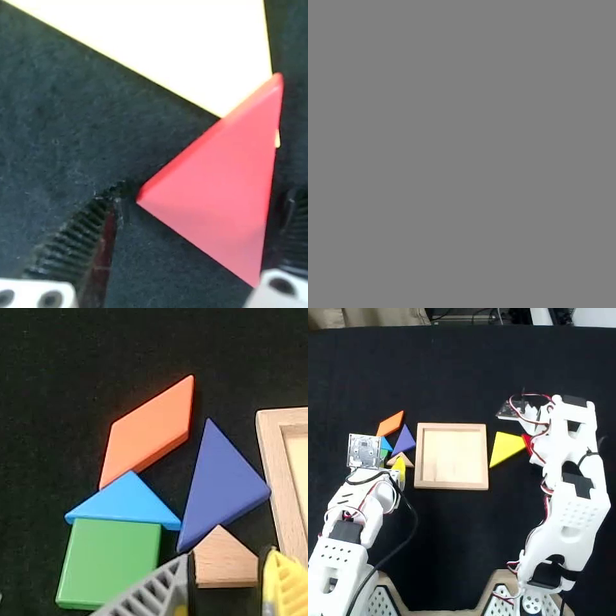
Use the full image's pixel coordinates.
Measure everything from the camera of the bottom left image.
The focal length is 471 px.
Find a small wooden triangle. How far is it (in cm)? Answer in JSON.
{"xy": [222, 557], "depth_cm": 18.6}
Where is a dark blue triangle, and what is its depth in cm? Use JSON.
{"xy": [218, 483], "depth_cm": 20.1}
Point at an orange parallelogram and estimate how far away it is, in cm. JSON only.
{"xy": [147, 427], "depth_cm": 20.9}
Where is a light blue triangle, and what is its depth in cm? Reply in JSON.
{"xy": [124, 505], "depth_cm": 18.9}
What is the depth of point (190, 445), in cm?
21.3
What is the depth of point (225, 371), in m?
0.233
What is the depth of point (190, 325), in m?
0.247
